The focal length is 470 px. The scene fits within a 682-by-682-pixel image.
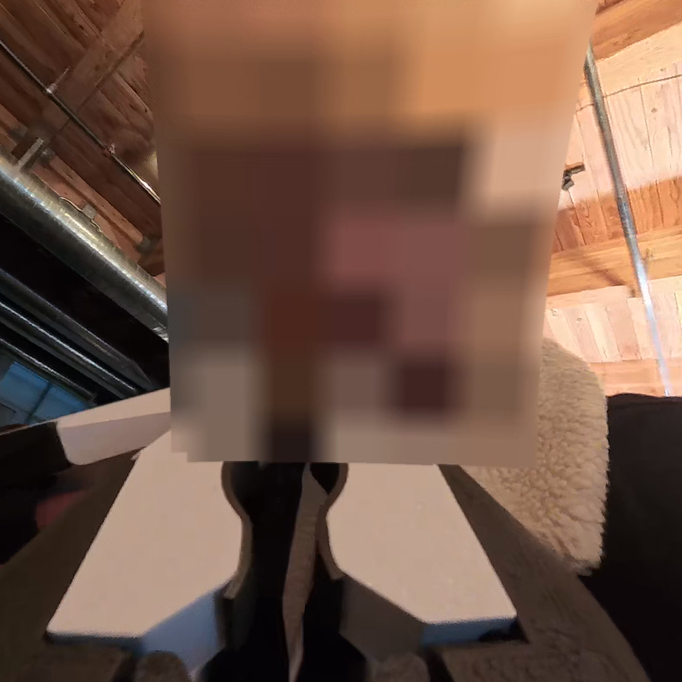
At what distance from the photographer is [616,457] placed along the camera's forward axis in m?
0.279

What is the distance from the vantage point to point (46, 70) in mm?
3296

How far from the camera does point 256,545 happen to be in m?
0.267

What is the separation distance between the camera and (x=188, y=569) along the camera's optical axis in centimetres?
6.5

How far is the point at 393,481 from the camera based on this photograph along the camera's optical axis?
8.8cm

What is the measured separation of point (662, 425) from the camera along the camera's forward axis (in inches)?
11.27

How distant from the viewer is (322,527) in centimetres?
7.6

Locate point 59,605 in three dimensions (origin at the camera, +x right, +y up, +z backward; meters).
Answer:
(-0.040, -0.038, -0.058)

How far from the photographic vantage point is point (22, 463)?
0.124m

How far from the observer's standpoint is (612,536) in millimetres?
250
